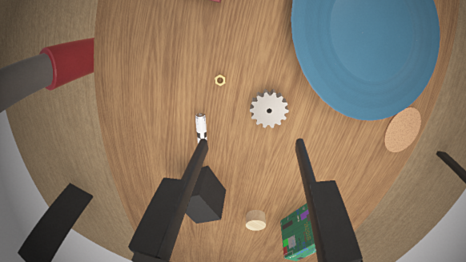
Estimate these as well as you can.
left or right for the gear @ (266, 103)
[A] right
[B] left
[A] right
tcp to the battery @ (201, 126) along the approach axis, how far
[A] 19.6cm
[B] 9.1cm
[B] 9.1cm
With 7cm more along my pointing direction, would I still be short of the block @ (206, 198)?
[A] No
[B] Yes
[A] No
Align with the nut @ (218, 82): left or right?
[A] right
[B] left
[B] left
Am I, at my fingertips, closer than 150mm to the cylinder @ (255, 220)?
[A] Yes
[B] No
[B] No
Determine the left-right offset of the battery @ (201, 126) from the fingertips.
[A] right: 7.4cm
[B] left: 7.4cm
[B] left: 7.4cm
